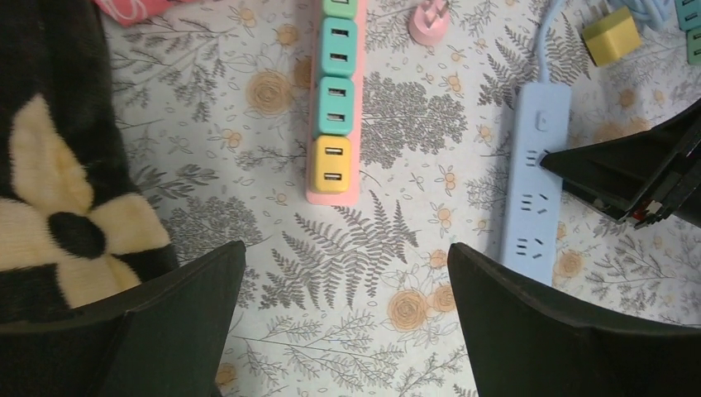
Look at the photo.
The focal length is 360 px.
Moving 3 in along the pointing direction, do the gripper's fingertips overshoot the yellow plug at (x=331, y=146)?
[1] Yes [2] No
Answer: 2
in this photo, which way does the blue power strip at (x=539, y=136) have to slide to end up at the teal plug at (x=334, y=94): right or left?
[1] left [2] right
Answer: 1
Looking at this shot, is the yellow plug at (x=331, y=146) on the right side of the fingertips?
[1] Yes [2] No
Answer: 2
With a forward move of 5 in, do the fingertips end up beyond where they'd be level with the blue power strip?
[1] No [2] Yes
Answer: 1
